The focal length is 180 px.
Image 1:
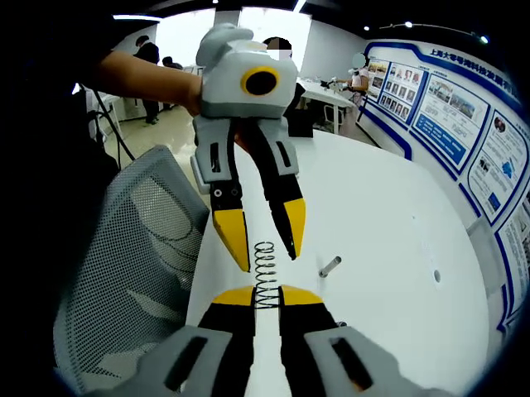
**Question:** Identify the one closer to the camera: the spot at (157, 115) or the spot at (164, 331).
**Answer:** spot at (164, 331)

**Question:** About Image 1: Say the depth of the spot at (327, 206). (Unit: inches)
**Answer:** 15.4

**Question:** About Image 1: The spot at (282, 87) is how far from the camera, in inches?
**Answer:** 4.4

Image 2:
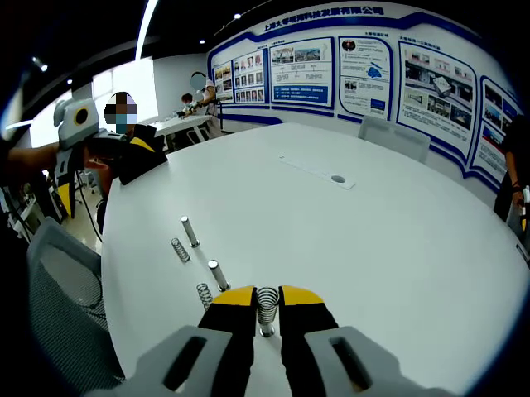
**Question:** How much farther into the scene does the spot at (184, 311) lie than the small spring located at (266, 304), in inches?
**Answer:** 2.9

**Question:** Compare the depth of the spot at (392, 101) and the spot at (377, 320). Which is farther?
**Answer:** spot at (392, 101)

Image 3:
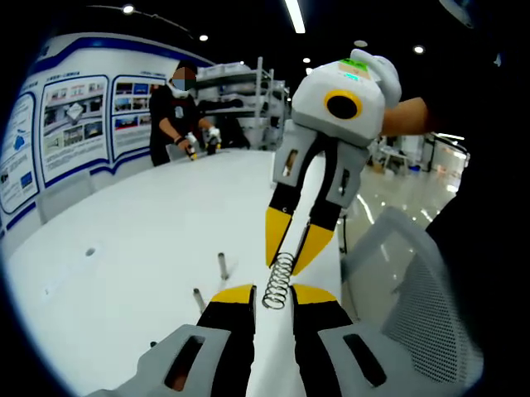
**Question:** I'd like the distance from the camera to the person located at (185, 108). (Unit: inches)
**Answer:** 47.0

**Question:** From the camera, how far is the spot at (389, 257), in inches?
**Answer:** 9.5

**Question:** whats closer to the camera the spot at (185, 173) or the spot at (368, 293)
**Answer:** spot at (368, 293)

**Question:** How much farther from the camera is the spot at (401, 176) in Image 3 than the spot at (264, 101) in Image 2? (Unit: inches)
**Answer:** 41.6

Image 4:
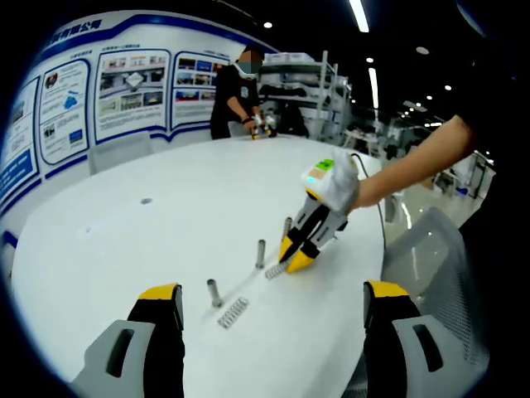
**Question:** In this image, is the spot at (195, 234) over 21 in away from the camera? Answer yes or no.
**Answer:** No

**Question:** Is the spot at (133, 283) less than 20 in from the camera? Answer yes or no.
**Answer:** Yes

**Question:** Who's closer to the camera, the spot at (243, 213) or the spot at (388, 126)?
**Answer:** spot at (243, 213)

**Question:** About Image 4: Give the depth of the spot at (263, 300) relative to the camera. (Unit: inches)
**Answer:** 9.2

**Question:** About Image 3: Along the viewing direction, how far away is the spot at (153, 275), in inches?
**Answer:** 10.8

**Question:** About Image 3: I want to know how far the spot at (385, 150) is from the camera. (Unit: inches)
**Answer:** 158.3

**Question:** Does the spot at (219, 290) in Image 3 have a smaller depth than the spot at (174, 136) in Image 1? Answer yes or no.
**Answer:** Yes

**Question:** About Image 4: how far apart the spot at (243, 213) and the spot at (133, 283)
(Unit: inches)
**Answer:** 11.7

